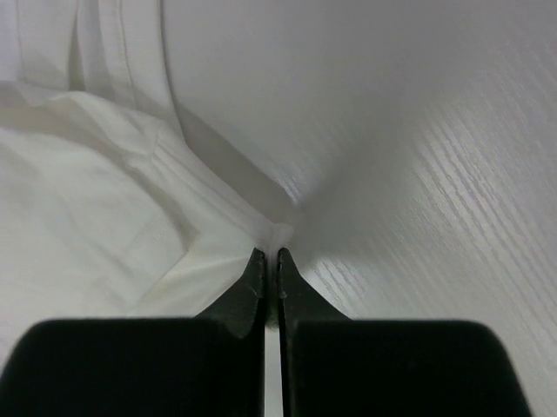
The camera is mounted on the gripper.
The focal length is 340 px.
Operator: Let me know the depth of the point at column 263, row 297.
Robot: About 9.2 cm.
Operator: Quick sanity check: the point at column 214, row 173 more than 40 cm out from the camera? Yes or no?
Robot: No
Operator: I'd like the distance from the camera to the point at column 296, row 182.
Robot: I'd say 14.3 cm.
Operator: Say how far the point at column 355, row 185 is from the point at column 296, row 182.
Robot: Close to 2.4 cm.
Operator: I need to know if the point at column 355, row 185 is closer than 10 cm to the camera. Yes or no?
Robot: No
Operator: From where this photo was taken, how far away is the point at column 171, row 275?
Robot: That's 16.5 cm.
